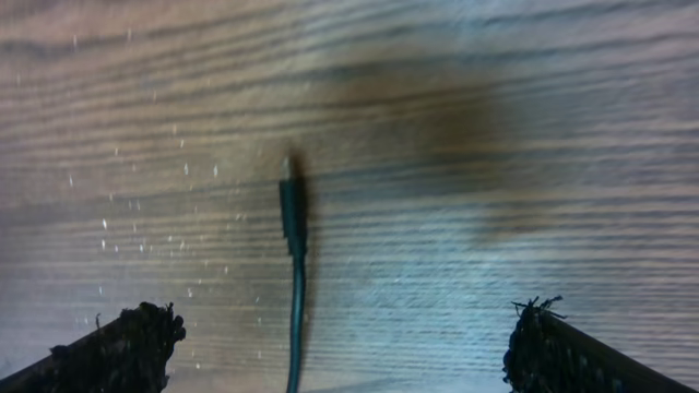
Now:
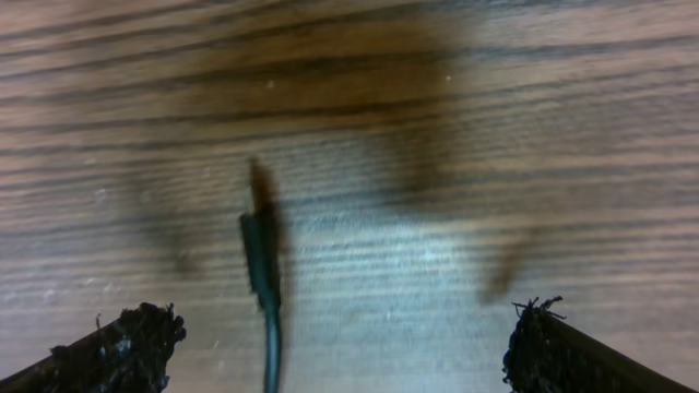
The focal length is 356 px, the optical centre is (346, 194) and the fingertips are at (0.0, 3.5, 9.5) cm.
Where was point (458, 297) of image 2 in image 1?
[454, 266]
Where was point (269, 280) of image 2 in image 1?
[297, 228]
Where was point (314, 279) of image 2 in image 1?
[335, 243]
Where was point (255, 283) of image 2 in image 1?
[287, 230]
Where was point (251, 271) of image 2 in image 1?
[285, 221]
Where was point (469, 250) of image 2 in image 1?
[461, 222]
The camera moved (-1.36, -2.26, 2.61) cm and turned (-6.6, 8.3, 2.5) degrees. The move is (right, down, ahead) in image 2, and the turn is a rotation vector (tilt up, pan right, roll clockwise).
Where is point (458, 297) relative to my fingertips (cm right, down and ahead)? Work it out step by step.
Same point in image 1: (454, 266)
Lens distortion: small
With the camera's turn undone = (454, 266) rotated by (6.6, -8.3, -2.5) degrees = (400, 219)
Parallax in y = 219 - 297 = -78 px
Pixels from centre = 219 - 194 = 25 px
Depth = (focal length × move down - pixels from centre × move ahead) / parallax = (356 × (-2.26) - 25 × 2.61) / (-78) = (-804.56 - 65.25) / (-78) = -869.81 / (-78) = 11.2 cm
Right of the camera = (x - centre x) × depth / focal length = (458 - 346) × 11.2 / 356 = 3.5 cm
Down from the camera = (y - centre y) × depth / focal length = (297 - 194) × 11.2 / 356 = 3.2 cm
From the fingertips = (right, down, depth) - fingertips = (3.5, 3.2, 11.2) - (0.0, 3.5, 9.5) = (3.5, -0.3, 1.7) cm
Is that point where the fingertips would close? no
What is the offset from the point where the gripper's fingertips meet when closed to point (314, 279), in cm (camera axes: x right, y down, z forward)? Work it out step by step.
Same point in image 1: (335, 243)
Lens distortion: small
With the camera's turn undone = (335, 243) rotated by (6.6, -8.3, -2.5) degrees = (284, 204)
Parallax in y = 204 - 279 = -75 px
Pixels from centre = 204 - 194 = 10 px
Depth = (focal length × move down - pixels from centre × move ahead) / parallax = (356 × (-2.26) - 10 × 2.61) / (-75) = (-804.56 - 26.1) / (-75) = -830.66 / (-75) = 11.1 cm
Right of the camera = (x - centre x) × depth / focal length = (314 - 346) × 11.1 / 356 = -1.0 cm
Down from the camera = (y - centre y) × depth / focal length = (279 - 194) × 11.1 / 356 = 2.7 cm
From the fingertips = (right, down, depth) - fingertips = (-1.0, 2.7, 11.1) - (0.0, 3.5, 9.5) = (-1.0, -0.8, 1.6) cm
Is that point where the fingertips would close? no
